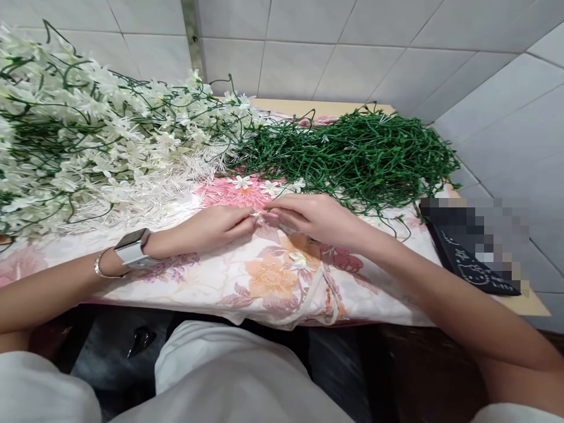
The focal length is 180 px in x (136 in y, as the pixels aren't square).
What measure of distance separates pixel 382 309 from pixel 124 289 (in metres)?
0.314

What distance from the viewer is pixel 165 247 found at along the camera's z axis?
0.174m

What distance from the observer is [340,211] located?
0.213m

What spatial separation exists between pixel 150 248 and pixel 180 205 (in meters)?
0.112

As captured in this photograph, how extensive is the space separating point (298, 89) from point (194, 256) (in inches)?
23.06

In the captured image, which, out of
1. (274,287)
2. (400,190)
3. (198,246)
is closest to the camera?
(198,246)

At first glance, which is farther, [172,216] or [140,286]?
[172,216]

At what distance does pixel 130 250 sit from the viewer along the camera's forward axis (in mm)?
154

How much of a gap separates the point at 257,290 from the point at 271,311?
0.119 feet

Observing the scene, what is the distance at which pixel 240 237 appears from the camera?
0.841 feet

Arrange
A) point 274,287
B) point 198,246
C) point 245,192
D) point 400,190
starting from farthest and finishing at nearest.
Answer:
1. point 400,190
2. point 245,192
3. point 274,287
4. point 198,246

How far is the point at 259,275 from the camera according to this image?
0.769ft

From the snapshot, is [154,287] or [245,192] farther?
[245,192]

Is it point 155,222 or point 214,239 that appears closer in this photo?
point 214,239

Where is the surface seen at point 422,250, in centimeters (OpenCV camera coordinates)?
(19.2, 7.3, 31.9)

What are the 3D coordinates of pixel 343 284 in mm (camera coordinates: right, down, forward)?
(73, 121, 254)

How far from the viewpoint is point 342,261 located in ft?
0.894

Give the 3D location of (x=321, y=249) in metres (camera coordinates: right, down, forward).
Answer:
(0.051, 0.068, 0.272)

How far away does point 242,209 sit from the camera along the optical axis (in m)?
0.221

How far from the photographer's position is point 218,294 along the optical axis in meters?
0.208

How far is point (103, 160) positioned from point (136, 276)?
0.196 m

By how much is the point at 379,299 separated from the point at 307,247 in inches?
4.42

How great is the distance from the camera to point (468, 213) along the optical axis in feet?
1.172
